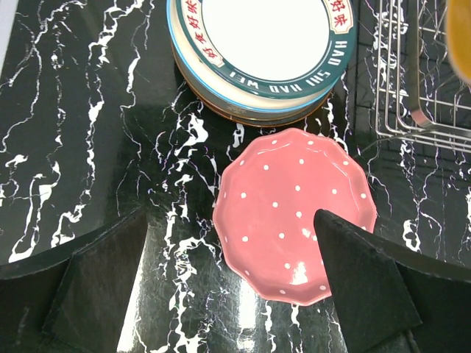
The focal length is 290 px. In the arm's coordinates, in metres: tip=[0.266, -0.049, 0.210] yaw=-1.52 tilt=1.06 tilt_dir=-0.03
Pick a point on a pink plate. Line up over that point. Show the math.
Pink plate: at (293, 173)
Where the gripper would land: (208, 225)
Error right in the picture ≈ 0.097 m
Error up in the picture ≈ 0.062 m
Picture right, in the arm's axes = (cos(yaw), sin(yaw)) = (cos(-1.52), sin(-1.52)) = (0.051, -0.999)
Picture up, in the arm's axes = (-sin(yaw), cos(yaw)) = (0.999, 0.051)
Move = error right * picture right + error up * picture up = 0.097 * (0.051, -0.999) + 0.062 * (0.999, 0.051) = (0.067, -0.094) m
Target = tip + move = (0.266, -0.049) + (0.067, -0.094) = (0.333, -0.143) m
Length of the move = sqrt(0.067^2 + (-0.094)^2) = 0.115 m
Lined up before moving (within 0.02 m)? 0.115 >= 0.02, so no
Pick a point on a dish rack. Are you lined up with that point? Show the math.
Dish rack: at (419, 120)
Where the gripper would land: (208, 225)
Error right in the picture ≈ 0.210 m
Error up in the picture ≈ 0.107 m
Picture right, in the arm's axes = (cos(yaw), sin(yaw)) = (cos(-1.52), sin(-1.52)) = (0.051, -0.999)
Picture up, in the arm's axes = (-sin(yaw), cos(yaw)) = (0.999, 0.051)
Move = error right * picture right + error up * picture up = 0.210 * (0.051, -0.999) + 0.107 * (0.999, 0.051) = (0.118, -0.204) m
Target = tip + move = (0.266, -0.049) + (0.118, -0.204) = (0.384, -0.253) m
Length of the move = sqrt(0.118^2 + (-0.204)^2) = 0.236 m
Lined up (within 0.02 m)? 0.236 >= 0.02, so no
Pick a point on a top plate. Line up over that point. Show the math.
Top plate: at (278, 49)
Where the gripper would land: (208, 225)
Error right in the picture ≈ 0.065 m
Error up in the picture ≈ 0.188 m
Picture right, in the arm's axes = (cos(yaw), sin(yaw)) = (cos(-1.52), sin(-1.52)) = (0.051, -0.999)
Picture up, in the arm's axes = (-sin(yaw), cos(yaw)) = (0.999, 0.051)
Move = error right * picture right + error up * picture up = 0.065 * (0.051, -0.999) + 0.188 * (0.999, 0.051) = (0.191, -0.055) m
Target = tip + move = (0.266, -0.049) + (0.191, -0.055) = (0.457, -0.104) m
Length of the move = sqrt(0.191^2 + (-0.055)^2) = 0.199 m
Lined up before moving (within 0.02 m)? 0.199 >= 0.02, so no
